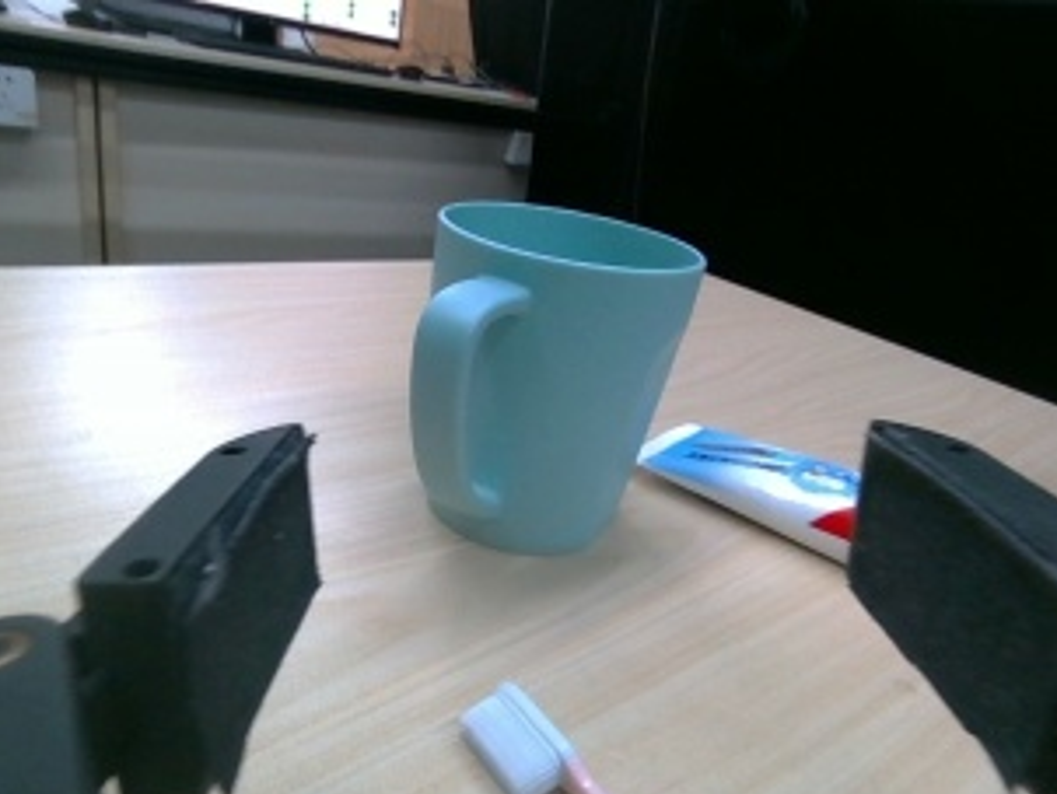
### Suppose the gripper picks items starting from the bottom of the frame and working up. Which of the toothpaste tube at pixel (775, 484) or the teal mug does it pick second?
the teal mug

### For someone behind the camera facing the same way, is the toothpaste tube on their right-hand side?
yes

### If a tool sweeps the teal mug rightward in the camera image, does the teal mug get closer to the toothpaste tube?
yes

